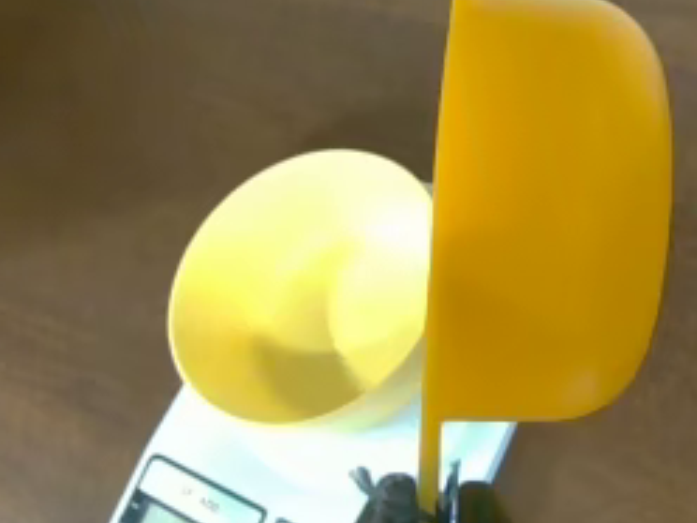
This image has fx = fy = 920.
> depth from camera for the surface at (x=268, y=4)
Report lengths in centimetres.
58.4 cm.
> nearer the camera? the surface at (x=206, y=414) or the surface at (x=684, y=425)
The surface at (x=684, y=425).
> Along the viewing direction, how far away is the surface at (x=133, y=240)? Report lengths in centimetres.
53.2 cm.
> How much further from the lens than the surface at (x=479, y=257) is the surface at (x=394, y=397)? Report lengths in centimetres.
24.6 cm.
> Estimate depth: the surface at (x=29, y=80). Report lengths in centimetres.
64.1 cm.
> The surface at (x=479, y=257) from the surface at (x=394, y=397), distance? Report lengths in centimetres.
25.1 cm.
